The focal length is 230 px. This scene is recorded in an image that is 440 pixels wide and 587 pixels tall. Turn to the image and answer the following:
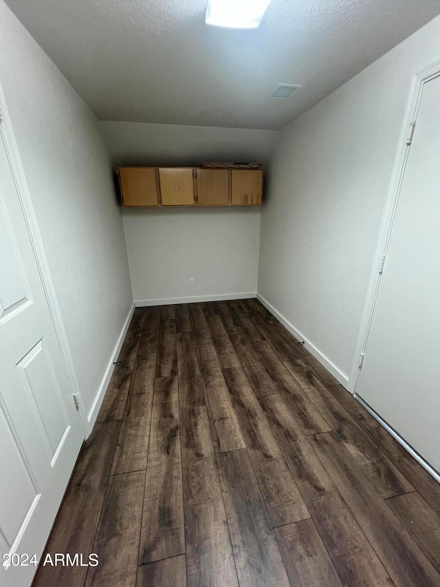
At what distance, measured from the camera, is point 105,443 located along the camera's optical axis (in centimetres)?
146

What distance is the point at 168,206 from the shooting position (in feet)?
9.64

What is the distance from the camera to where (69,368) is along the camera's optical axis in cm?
134

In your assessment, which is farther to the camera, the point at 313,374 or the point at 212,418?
the point at 313,374

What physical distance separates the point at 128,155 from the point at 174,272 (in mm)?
1539

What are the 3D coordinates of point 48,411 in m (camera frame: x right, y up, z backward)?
(-0.84, -0.57, -1.11)

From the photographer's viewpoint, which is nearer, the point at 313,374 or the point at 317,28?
the point at 317,28

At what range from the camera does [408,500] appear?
3.78 ft

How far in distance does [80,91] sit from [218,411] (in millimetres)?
2565

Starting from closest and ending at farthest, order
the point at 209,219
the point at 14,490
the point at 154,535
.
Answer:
1. the point at 14,490
2. the point at 154,535
3. the point at 209,219

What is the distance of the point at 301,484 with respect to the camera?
1223mm

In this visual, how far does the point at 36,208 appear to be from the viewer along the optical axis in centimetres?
111

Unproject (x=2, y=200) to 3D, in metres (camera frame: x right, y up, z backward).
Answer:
(-0.86, 0.37, -0.90)

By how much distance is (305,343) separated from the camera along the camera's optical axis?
2.42m

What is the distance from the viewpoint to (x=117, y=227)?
271cm

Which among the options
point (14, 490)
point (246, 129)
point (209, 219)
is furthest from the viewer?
point (209, 219)

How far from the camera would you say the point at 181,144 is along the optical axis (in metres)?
2.60

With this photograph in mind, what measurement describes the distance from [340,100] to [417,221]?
1159 millimetres

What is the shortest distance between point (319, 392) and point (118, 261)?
246cm

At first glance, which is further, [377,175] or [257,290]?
[257,290]

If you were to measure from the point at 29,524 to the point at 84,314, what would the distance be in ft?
3.47

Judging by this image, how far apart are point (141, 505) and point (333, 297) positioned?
6.24 ft

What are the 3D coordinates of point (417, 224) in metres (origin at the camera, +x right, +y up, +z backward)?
(1.09, 0.38, -1.26)
